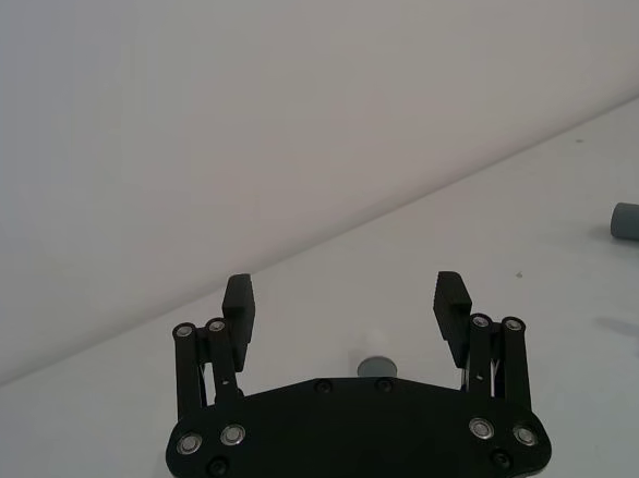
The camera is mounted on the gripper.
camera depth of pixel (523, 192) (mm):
440
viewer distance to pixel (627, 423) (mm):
222
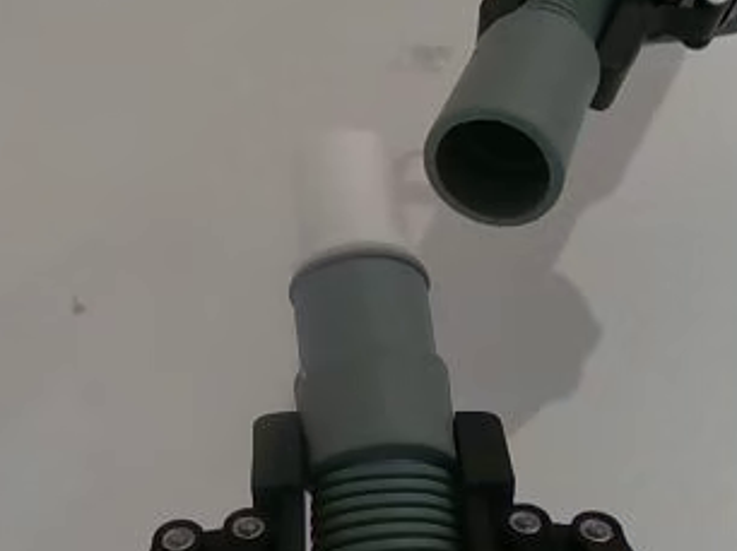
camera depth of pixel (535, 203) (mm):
196
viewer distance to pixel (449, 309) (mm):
328
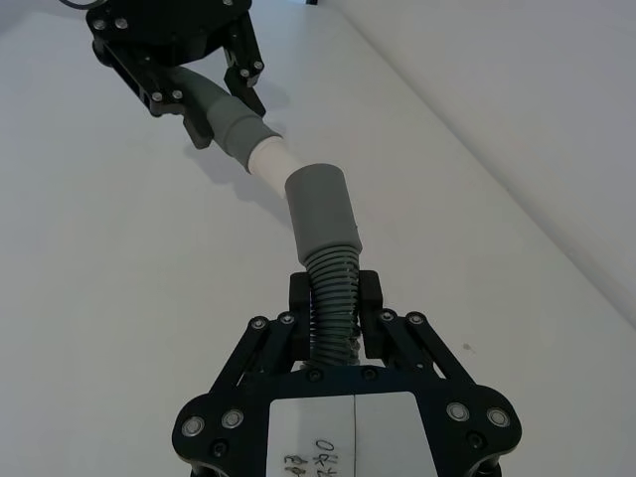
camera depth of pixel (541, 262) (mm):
314
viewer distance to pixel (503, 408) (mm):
110
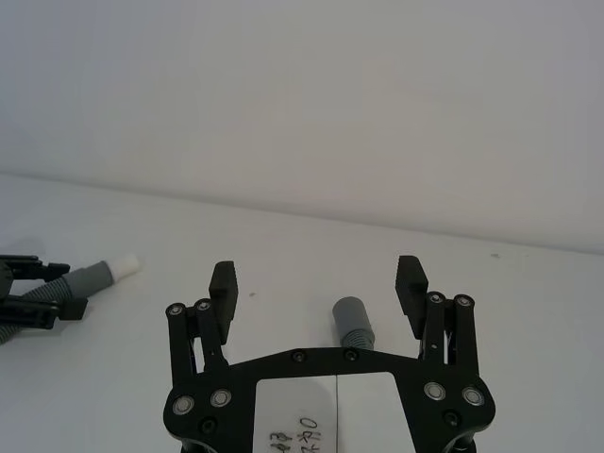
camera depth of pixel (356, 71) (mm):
360
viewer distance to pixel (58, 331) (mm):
292
